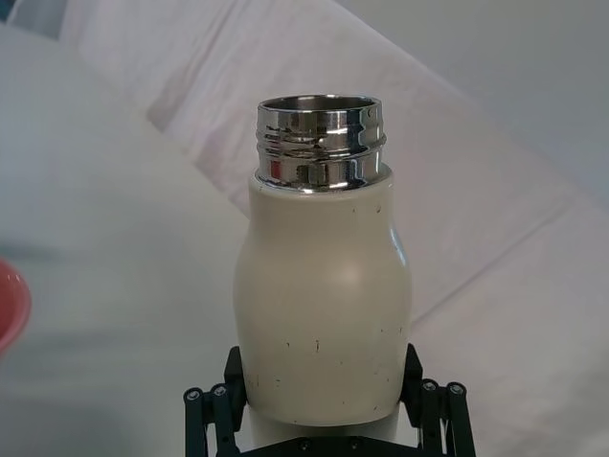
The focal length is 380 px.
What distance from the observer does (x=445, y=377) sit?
515mm

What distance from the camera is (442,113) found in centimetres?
49.1

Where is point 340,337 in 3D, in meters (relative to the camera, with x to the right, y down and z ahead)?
(0.012, 0.037, 0.126)

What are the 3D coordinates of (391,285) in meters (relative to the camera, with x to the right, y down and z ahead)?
(0.030, 0.020, 0.131)

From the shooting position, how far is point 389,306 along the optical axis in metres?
0.132

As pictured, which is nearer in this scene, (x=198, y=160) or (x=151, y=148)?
(x=151, y=148)

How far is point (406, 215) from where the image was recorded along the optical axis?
514 millimetres

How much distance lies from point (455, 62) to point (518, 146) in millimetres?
183

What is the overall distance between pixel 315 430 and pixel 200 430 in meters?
0.043

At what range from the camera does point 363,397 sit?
13.8 cm

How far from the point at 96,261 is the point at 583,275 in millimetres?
524

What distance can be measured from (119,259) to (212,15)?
1.548 ft

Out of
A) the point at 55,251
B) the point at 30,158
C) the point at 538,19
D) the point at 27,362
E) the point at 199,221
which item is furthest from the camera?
the point at 538,19

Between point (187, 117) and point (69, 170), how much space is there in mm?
302

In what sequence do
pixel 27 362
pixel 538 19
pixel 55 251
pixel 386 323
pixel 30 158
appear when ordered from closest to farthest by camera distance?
pixel 386 323
pixel 27 362
pixel 55 251
pixel 30 158
pixel 538 19

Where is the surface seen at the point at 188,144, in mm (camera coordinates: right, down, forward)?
(-203, -147, 661)

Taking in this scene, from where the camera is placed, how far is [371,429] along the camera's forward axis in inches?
5.65

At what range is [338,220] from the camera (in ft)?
0.385

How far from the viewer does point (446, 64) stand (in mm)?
562

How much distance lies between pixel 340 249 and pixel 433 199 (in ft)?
1.357

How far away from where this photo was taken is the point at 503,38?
21.51 inches

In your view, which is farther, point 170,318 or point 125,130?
point 125,130
